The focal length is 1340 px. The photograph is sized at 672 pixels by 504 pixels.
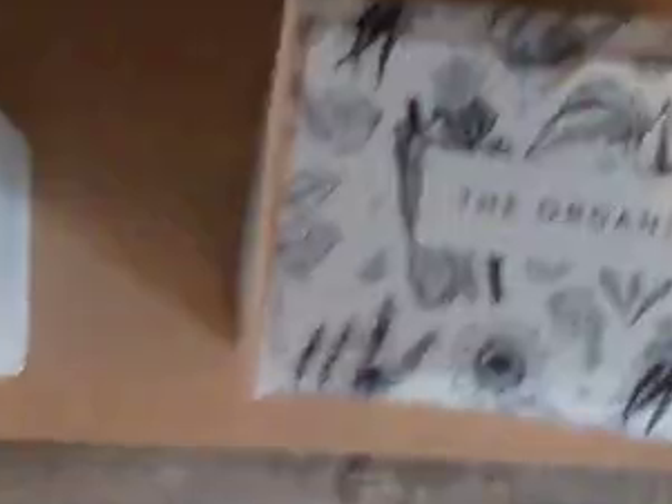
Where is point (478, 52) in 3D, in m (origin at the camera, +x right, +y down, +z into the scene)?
(0.021, -0.029, 0.201)

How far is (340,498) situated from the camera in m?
0.452

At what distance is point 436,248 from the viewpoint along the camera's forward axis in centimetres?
19.9

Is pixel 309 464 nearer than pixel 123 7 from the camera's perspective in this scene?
No

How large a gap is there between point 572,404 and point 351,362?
0.033 meters

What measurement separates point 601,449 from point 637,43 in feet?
0.679

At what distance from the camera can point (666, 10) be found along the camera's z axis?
399 mm

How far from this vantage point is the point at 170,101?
15.12 inches

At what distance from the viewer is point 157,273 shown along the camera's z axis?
1.252 ft

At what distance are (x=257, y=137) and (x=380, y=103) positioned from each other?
0.190 metres

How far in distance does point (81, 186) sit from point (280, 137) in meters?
0.191

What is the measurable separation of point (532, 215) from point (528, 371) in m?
0.023

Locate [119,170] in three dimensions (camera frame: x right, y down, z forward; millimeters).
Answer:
(-62, -23, 382)

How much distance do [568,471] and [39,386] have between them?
0.185 meters

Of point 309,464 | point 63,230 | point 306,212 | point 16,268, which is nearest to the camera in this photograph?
point 306,212

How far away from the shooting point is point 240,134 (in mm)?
386

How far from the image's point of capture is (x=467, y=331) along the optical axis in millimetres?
199

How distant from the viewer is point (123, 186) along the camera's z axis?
0.382m

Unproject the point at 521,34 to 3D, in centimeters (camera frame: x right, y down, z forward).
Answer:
(2.7, -3.2, 20.2)

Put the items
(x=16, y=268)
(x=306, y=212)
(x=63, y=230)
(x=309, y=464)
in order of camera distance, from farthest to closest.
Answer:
(x=309, y=464) > (x=63, y=230) > (x=16, y=268) > (x=306, y=212)

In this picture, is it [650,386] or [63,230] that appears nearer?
[650,386]

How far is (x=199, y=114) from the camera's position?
0.385 m

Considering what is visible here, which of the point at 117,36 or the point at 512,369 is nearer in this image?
the point at 512,369
